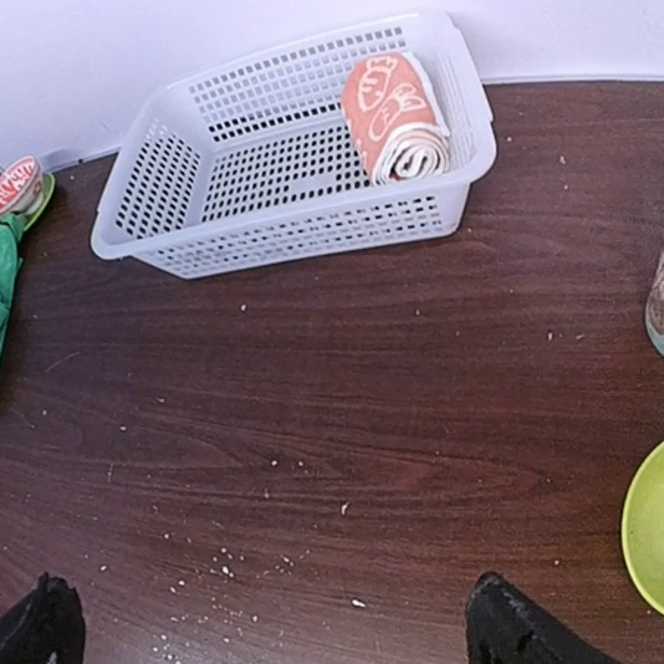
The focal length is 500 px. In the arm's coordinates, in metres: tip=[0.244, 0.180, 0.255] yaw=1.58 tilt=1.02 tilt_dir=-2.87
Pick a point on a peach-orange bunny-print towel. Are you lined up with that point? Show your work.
Peach-orange bunny-print towel: at (398, 128)
Spot straight below the gripper: (422, 607)
Error right in the picture ≈ 0.055 m (as if seen from straight overhead; perspective puts the point's pixel left of the landing spot)
Error up in the picture ≈ 0.354 m
Picture right, in the arm's axes = (cos(yaw), sin(yaw)) = (cos(1.58), sin(1.58)) = (-0.009, 1.000)
Picture up, in the arm's axes = (-sin(yaw), cos(yaw)) = (-1.000, -0.009)
Move = error right × picture right + error up × picture up = 0.055 × (-0.009, 1.000) + 0.354 × (-1.000, -0.009) = (-0.354, 0.052) m
Target = tip + move = (0.244, 0.180) + (-0.354, 0.052) = (-0.110, 0.232) m
Length of the move = √((-0.354)² + 0.052²) = 0.358 m
Lined up (within 0.02 m)? 0.358 ≥ 0.02, so no
